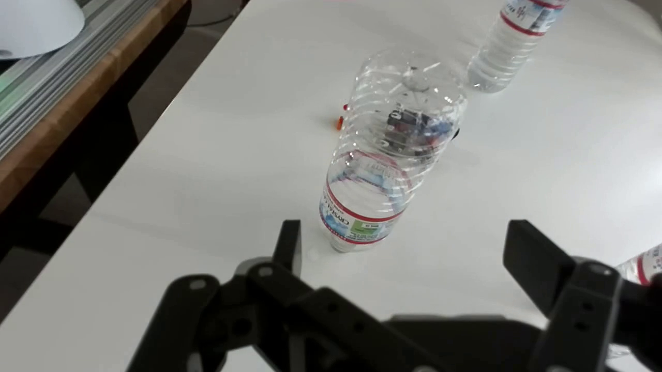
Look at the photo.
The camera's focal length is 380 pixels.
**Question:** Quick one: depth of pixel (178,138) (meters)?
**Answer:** Approximately 0.390m.

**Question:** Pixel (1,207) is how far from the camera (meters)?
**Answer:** That's 0.373m.

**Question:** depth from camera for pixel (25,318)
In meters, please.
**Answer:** Its depth is about 0.271m.

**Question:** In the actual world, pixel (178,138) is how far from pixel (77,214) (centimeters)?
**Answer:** Estimated: 79.8cm.

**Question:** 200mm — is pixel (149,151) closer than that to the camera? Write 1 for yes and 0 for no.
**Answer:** 0

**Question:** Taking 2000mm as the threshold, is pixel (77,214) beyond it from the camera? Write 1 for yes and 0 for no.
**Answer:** 0

